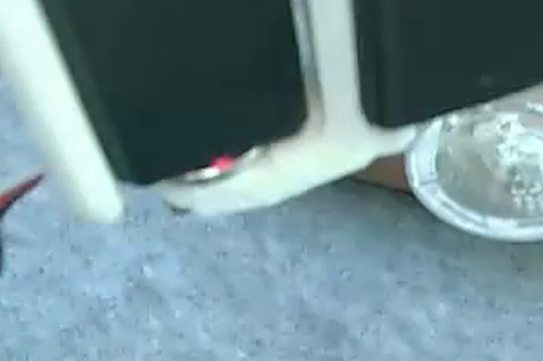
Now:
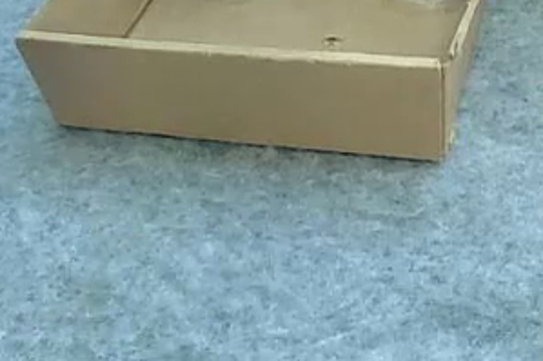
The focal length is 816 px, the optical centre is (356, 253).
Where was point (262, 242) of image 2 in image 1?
[495, 312]
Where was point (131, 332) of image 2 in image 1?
out of view
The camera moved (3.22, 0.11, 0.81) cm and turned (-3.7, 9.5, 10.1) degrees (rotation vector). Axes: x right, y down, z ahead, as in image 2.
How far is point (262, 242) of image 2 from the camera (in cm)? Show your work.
Same point in image 1: (495, 312)
Lens distortion: small
Corrected for the turn = (495, 312) rotated by (3.7, -9.5, -10.1) degrees = (362, 246)
Disparity in x = 362 - 262 = 100 px
Pixels from centre = 362 - 356 = 6 px
Depth = (focal length * move right - pixels from centre * move ahead) / disparity = (816 * 3.22 - 6 * 0.81) / 100 = (2627.52 - 4.86) / 100 = 2622.66 / 100 = 26.2 cm
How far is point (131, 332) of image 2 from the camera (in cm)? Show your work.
Same point in image 1: out of view, so can't triangulate
Estimated depth ≈ 24.5 cm
